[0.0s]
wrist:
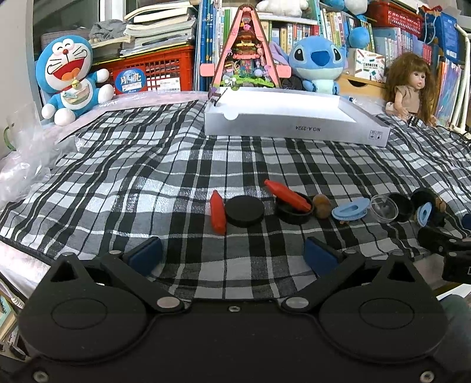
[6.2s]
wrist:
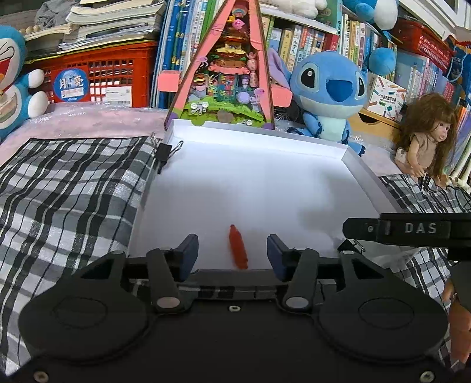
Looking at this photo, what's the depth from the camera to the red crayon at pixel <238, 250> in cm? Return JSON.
{"value_cm": 17.9}

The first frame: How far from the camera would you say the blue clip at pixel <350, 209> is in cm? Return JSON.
{"value_cm": 17.2}

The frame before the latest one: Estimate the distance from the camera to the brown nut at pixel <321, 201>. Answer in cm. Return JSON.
{"value_cm": 17.8}

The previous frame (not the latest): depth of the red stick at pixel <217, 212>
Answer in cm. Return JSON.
{"value_cm": 17.0}

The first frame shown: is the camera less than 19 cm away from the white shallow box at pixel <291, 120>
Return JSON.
{"value": false}

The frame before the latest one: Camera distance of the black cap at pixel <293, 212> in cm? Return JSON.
{"value_cm": 17.6}

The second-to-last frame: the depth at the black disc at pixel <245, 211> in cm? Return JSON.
{"value_cm": 17.6}

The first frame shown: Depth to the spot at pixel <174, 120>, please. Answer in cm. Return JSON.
{"value_cm": 34.4}

